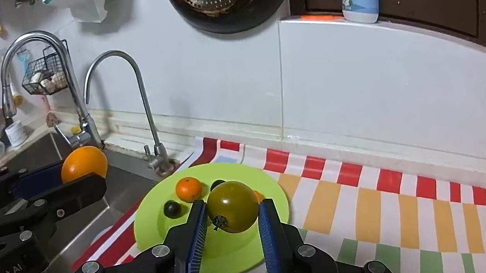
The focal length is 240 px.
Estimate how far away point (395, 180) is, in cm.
33.2
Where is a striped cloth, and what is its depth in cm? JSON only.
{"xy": [403, 224], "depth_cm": 26.5}
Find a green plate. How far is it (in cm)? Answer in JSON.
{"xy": [152, 224], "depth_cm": 31.5}
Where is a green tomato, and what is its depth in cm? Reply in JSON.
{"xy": [232, 211], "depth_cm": 11.4}
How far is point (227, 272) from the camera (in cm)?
23.8
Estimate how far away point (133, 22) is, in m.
0.438
